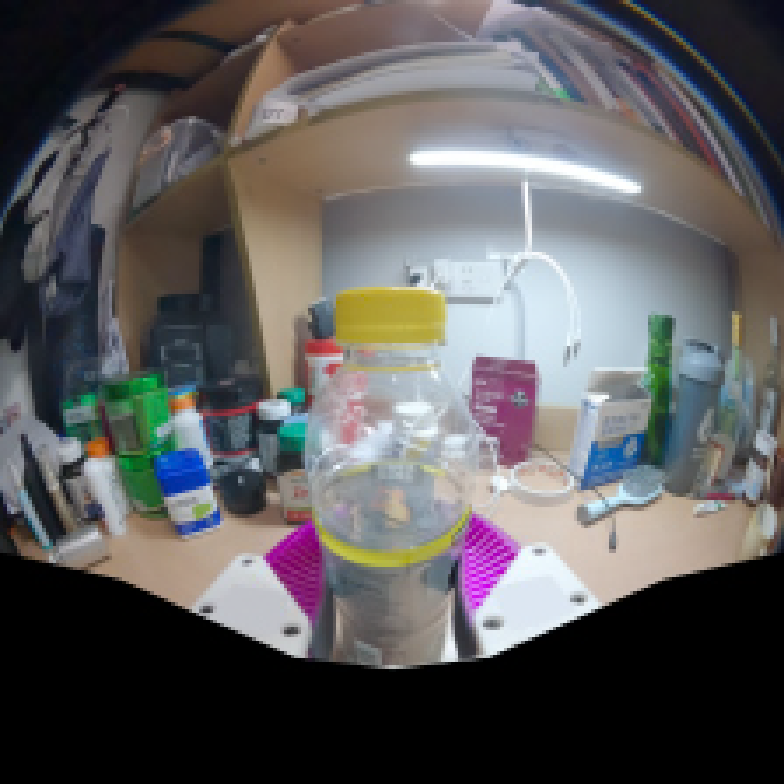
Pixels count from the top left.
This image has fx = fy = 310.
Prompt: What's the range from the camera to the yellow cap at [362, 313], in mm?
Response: approximately 80 mm

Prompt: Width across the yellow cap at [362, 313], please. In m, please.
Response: approximately 0.014 m

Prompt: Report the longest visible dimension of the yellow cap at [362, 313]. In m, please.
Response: approximately 0.029 m

